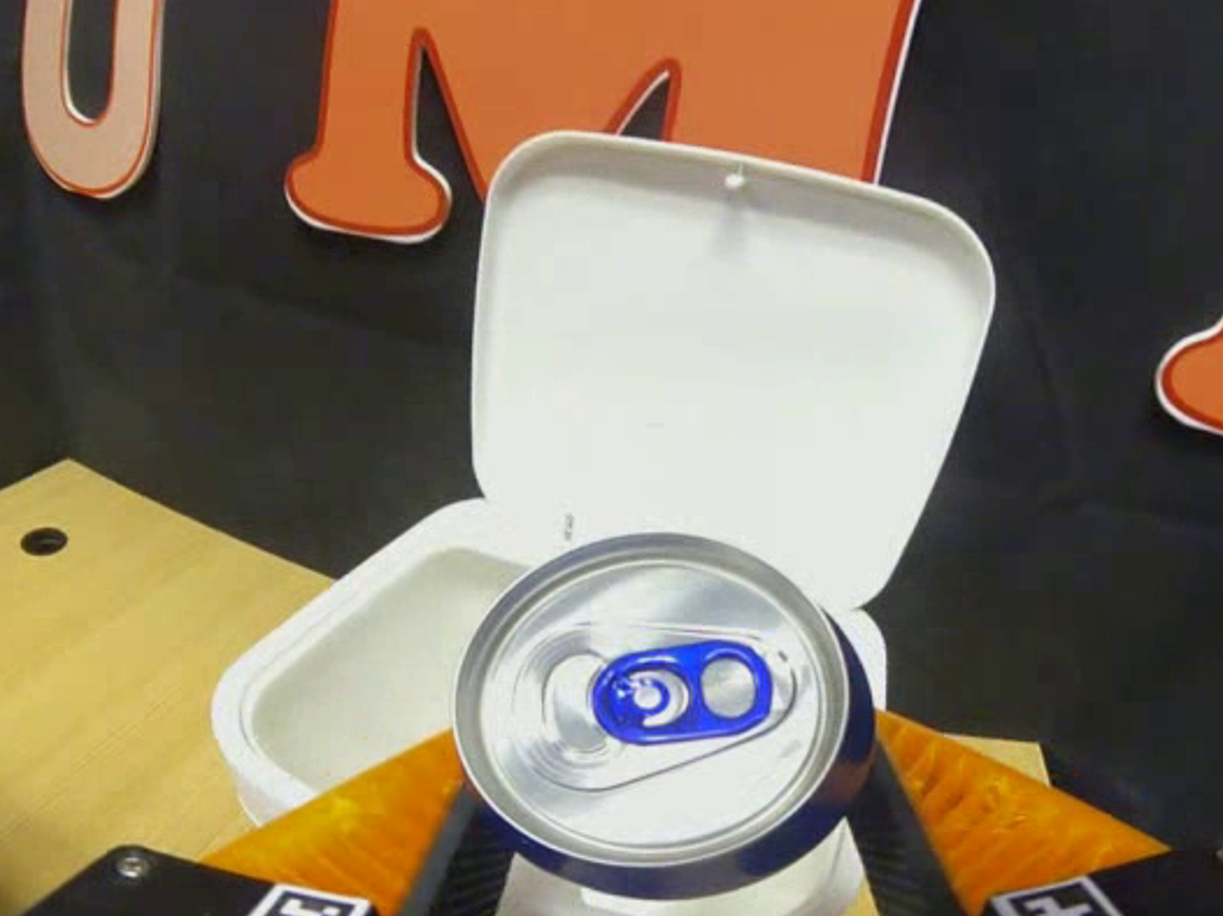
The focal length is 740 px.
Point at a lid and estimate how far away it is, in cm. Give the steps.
Position in the image: (731, 301)
Opposite edges: (476, 299), (956, 422)
Size in the image = √((956 - 476)² + (422 - 299)²) = 496 px
Real size ≈ 19.6 cm
Depth = focal length × real size / size in the image = 740 × 19.6 / 496 = 29.2 cm
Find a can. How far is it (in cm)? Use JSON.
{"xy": [659, 719], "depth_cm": 10.5}
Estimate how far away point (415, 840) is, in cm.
8.9
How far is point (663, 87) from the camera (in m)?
0.310
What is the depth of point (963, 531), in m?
0.415
